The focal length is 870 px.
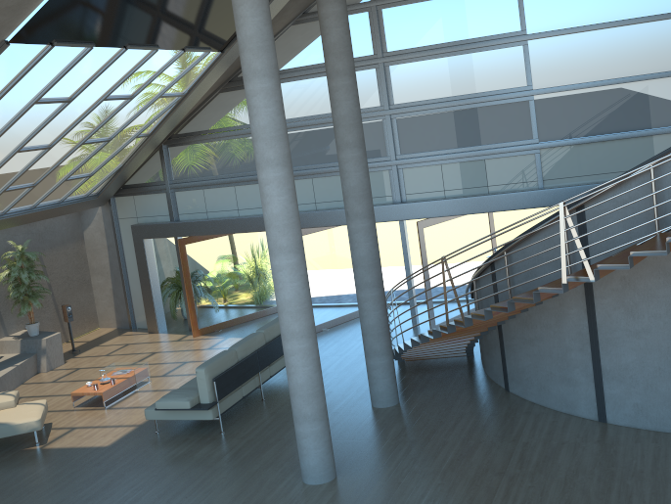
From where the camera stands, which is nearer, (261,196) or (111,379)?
(261,196)

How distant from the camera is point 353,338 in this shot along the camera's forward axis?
50.6ft

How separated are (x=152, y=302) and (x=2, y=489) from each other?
295 inches

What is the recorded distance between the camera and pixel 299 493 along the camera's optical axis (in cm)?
934

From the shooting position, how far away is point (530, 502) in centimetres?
839

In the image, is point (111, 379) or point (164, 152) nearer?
point (111, 379)

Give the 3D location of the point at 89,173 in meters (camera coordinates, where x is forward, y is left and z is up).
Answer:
(16.16, 4.57, 1.46)

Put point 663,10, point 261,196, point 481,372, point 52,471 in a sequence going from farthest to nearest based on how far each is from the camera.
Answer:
point 663,10 → point 481,372 → point 52,471 → point 261,196

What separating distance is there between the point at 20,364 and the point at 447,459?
896 centimetres

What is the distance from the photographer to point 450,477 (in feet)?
30.2

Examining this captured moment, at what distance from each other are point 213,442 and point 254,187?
20.7ft

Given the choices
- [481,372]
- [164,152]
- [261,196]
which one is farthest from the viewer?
[164,152]

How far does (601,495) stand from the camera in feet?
27.3

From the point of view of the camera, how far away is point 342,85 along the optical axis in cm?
1097

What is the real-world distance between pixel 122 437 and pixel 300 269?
438 cm

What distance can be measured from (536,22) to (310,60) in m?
4.00

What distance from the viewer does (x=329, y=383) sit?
13.0 meters

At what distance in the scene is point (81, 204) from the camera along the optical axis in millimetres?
17302

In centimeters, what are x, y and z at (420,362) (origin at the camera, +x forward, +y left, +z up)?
(1342, -131, -170)

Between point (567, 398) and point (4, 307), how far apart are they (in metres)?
11.2

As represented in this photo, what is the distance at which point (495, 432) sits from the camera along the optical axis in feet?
33.6

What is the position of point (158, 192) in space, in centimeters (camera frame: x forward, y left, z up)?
(1758, 357, 121)

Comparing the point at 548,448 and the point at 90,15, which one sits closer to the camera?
the point at 548,448
